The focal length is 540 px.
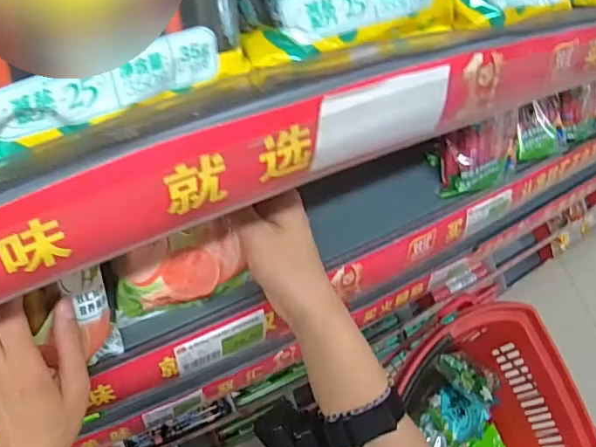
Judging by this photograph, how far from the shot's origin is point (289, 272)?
36.7 cm

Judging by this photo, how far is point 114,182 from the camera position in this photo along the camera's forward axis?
7.13 inches

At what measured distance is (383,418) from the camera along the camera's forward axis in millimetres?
359

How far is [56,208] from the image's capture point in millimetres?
173

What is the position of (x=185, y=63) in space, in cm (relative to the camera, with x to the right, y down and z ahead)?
(-3.6, -5.5, 17.6)

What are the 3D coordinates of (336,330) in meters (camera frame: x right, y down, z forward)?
(0.028, 0.073, 0.370)

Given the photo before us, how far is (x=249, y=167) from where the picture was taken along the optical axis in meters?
0.213

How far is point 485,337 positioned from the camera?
819 millimetres

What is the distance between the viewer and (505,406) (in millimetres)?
831

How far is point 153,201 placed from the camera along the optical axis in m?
0.196

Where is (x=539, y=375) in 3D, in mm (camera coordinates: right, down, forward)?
(385, 214, 750)

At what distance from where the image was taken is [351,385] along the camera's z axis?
0.370 metres
